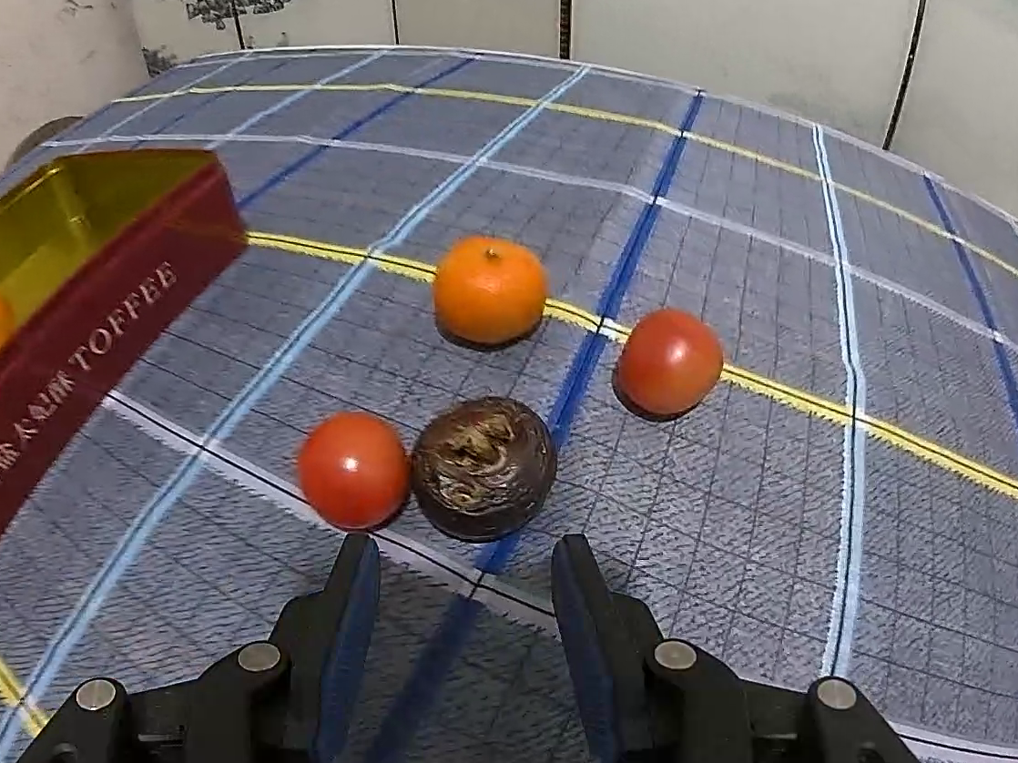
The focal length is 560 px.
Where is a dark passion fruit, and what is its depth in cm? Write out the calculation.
Location: (482, 468)
Edges: (426, 516), (540, 419)
Size in the image = sqrt((540 - 426)**2 + (516 - 419)**2) = 150 px
True size ~ 3.9 cm
Distance from the camera = focal length * true size / size in the image = 560 * 3.9 / 150 = 14.6 cm
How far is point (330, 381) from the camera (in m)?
0.190
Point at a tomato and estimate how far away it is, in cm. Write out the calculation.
Location: (353, 468)
Edges: (296, 471), (410, 471)
Size in the image = 410 - 296 = 114 px
True size ~ 3.0 cm
Distance from the camera = focal length * true size / size in the image = 560 * 3.0 / 114 = 14.7 cm
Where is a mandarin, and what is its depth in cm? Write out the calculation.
Location: (489, 290)
Edges: (433, 280), (545, 308)
Size in the image = sqrt((545 - 433)**2 + (308 - 280)**2) = 115 px
True size ~ 3.8 cm
Distance from the camera = focal length * true size / size in the image = 560 * 3.8 / 115 = 18.5 cm
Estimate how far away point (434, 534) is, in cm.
15.0
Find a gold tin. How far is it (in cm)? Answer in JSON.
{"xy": [102, 325], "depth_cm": 18.0}
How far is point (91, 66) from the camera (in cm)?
121.0
